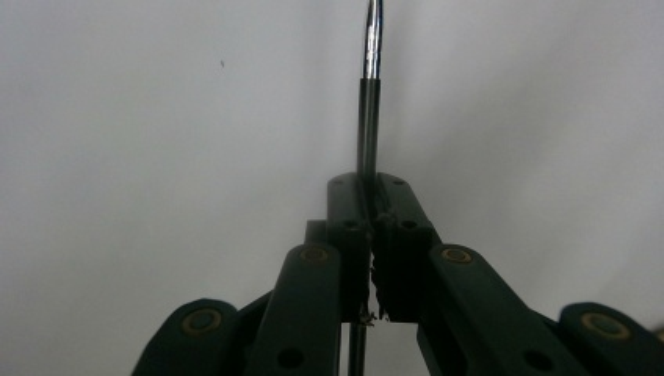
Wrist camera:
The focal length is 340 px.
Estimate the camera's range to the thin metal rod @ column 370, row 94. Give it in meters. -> 0.093 meters
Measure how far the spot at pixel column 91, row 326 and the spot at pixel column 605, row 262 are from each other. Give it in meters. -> 0.210 meters
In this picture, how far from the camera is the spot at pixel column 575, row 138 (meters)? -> 0.127 meters
